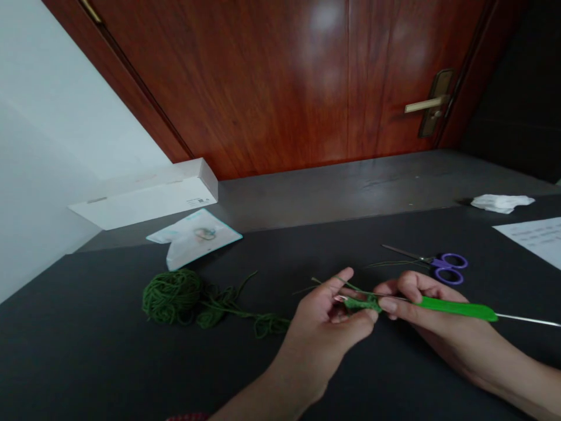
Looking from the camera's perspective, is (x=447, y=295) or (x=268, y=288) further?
(x=268, y=288)

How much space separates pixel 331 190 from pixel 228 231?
32.1 cm

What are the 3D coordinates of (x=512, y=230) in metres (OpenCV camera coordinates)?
(0.423, 0.048, 0.308)

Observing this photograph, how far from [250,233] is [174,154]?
53.8 cm

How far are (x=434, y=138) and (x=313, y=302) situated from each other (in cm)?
83.6

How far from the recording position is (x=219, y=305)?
0.298 metres

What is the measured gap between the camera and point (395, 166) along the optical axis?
606 mm

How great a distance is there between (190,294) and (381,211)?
432mm

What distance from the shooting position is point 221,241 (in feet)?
1.419

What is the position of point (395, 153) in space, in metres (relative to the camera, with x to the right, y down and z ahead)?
(0.461, -0.303, 0.703)

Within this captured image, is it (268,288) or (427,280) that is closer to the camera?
(427,280)

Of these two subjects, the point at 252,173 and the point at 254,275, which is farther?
the point at 252,173

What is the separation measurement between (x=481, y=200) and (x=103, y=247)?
90.1 cm

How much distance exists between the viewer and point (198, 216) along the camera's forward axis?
19.72 inches

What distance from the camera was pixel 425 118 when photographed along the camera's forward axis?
22.85 inches

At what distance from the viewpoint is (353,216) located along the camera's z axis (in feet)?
1.393

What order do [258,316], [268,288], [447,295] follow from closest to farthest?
[447,295], [258,316], [268,288]

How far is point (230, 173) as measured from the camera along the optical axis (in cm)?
79.4

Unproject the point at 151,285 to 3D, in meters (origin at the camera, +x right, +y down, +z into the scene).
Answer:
(-0.208, 0.161, 0.322)

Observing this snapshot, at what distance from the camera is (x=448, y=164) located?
539 mm

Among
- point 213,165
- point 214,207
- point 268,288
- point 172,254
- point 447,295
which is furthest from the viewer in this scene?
point 213,165

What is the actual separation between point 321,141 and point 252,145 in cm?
25.6

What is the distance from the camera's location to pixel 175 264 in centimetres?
39.6
